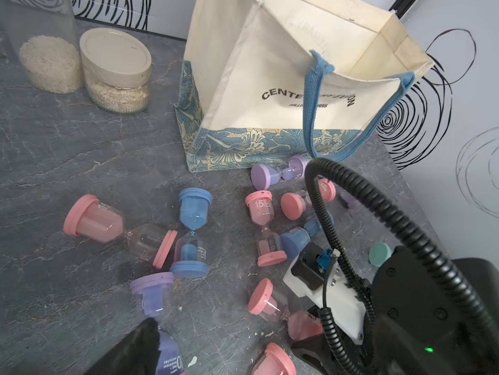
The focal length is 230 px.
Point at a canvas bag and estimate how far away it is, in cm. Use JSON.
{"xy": [296, 55], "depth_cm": 21.8}
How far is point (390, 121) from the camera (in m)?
0.714
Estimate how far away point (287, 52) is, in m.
0.217
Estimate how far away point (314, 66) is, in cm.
21.5
